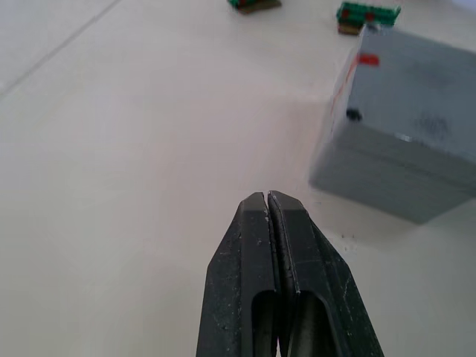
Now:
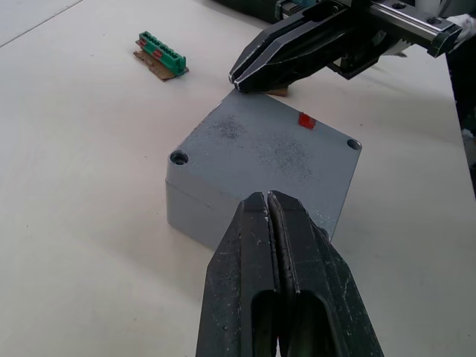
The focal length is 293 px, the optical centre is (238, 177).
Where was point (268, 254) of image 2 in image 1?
on the gripper
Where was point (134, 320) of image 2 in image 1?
hidden
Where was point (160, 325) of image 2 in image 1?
hidden
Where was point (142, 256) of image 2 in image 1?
hidden
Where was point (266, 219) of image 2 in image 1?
on the gripper
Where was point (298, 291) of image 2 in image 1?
on the gripper
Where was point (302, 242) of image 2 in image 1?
on the gripper
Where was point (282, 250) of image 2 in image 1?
on the gripper
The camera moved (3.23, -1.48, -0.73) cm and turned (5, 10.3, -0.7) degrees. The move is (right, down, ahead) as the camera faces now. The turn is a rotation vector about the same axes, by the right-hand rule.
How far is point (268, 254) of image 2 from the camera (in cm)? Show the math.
Same point in image 1: it moves with the camera, so can't triangulate
Depth ≈ 6.3 cm
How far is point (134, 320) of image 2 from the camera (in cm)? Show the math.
Same point in image 1: hidden, so can't triangulate
Depth ≈ 11.9 cm
